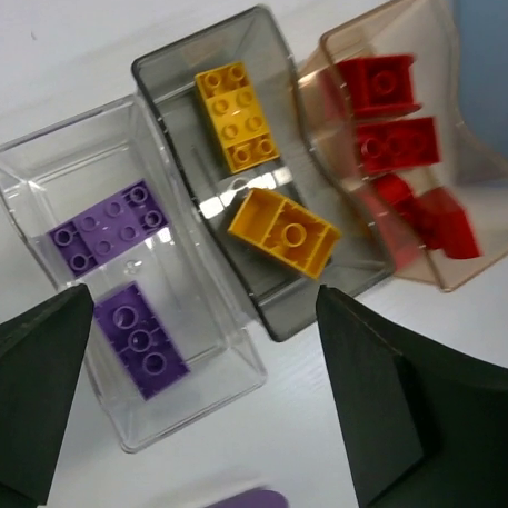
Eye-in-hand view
Q1. Sorting the image centre and the tan bin @ [490, 191] by x descending, which comes first, the object or the centre?
A1. the object

Q2. If this photo were printed and then turned round through a full circle, which side would the tan bin @ [490, 191] be on, right or left?
A2. right

